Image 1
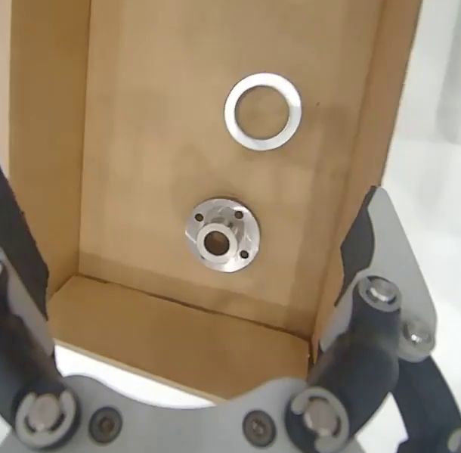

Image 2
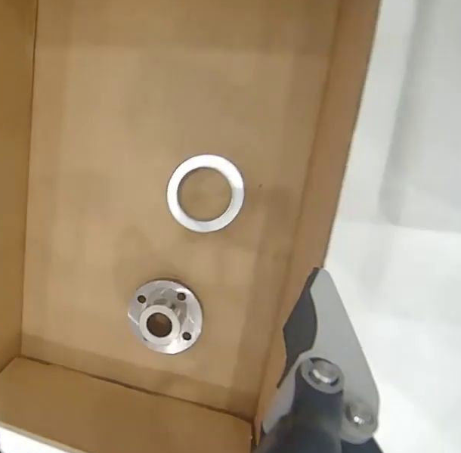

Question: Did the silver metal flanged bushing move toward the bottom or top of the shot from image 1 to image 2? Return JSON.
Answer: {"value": "bottom"}

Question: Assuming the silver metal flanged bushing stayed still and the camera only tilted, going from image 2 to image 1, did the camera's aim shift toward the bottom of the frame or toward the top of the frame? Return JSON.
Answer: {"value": "toward the bottom of the frame"}

